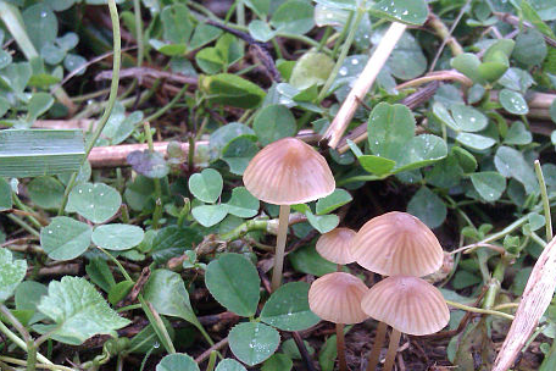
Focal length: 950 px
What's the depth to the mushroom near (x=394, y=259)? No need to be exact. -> roughly 25 centimeters
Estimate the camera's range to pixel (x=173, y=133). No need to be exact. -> roughly 35 centimeters
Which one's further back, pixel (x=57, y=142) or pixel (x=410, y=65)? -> pixel (x=410, y=65)
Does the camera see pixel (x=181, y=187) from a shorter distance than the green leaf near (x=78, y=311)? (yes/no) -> no
